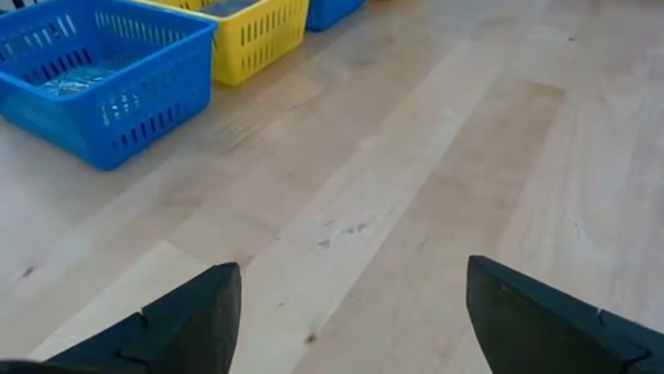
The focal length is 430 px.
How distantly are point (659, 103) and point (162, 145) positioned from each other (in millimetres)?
330

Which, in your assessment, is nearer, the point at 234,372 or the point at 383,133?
the point at 234,372

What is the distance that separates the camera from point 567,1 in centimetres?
44.6

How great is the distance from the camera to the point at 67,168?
249 millimetres

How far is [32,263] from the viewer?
7.68 inches

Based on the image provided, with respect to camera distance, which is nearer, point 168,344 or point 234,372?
point 168,344

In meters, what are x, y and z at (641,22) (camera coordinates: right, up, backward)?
(0.280, 0.148, -0.399)

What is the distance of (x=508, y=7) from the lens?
1.432ft

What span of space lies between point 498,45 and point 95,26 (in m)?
0.330

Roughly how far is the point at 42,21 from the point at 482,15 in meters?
0.380

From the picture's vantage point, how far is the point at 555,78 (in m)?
0.323

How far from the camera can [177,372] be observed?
0.217 ft

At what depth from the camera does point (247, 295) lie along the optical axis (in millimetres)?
182

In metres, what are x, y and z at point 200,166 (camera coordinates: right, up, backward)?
(-0.079, 0.012, -0.250)

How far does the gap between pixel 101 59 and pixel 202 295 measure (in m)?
0.333

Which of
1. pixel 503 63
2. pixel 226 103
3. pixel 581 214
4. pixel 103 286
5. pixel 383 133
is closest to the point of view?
pixel 103 286

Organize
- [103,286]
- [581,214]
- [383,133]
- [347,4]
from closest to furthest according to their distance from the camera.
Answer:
[103,286] < [581,214] < [383,133] < [347,4]

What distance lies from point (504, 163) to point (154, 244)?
19.6 centimetres

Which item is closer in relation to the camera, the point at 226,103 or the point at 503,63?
the point at 226,103

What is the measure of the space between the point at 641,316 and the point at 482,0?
0.373 meters

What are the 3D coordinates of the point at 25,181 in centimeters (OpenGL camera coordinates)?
(-18.1, 0.3, -24.1)

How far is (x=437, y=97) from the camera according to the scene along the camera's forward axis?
12.00 inches

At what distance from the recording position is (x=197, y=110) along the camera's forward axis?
0.949 feet
